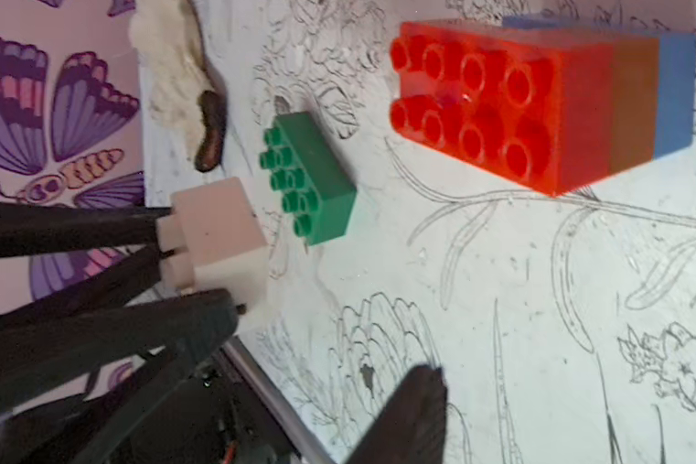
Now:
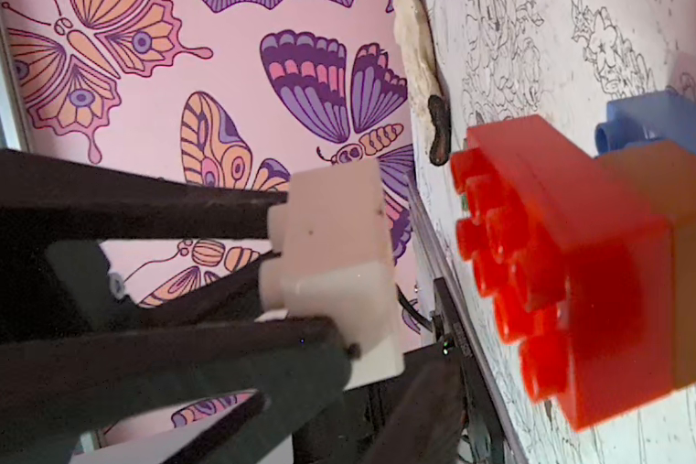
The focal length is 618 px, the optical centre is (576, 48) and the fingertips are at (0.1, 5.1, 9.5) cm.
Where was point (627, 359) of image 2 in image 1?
[585, 143]
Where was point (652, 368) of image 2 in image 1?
[599, 152]
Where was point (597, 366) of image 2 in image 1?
[568, 145]
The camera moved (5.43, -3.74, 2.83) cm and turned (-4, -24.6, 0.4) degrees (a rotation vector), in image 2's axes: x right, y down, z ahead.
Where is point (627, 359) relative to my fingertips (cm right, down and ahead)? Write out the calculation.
In image 1: (585, 143)
Lens distortion: small
With the camera's turn undone = (585, 143) rotated by (4, 24.6, -0.4) degrees = (869, 105)
Parallax in y = 105 - 359 = -254 px
Pixels from centre = 105 - 48 = 57 px
Depth = (focal length · move down - pixels from centre · move ahead) / parallax = (618 · (-3.74) - 57 · 2.83) / (-254) = (-2311.32 - 161.31) / (-254) = -2472.63 / (-254) = 9.7 cm
Right of the camera ≈ 0.8 cm
Down from the camera ≈ 4.6 cm
Offset = (right, down, depth) - fingertips = (0.8, 4.6, 9.7) - (0.1, 5.1, 9.5) = (0.7, -0.5, 0.2) cm
Between the fingers? yes
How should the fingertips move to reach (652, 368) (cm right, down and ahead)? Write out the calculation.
In image 1: (599, 152)
Lens distortion: small
With the camera's turn undone = (599, 152) rotated by (4, 24.6, -0.4) degrees = (886, 116)
Parallax in y = 116 - 368 = -252 px
Pixels from centre = 116 - 48 = 68 px
Depth = (focal length · move down - pixels from centre · move ahead) / parallax = (618 · (-3.74) - 68 · 2.83) / (-252) = (-2311.32 - 192.44) / (-252) = -2503.76 / (-252) = 9.9 cm
Right of the camera ≈ 1.2 cm
Down from the camera ≈ 4.8 cm
Offset = (right, down, depth) - fingertips = (1.2, 4.8, 9.9) - (0.1, 5.1, 9.5) = (1.1, -0.3, 0.4) cm
Between the fingers? yes
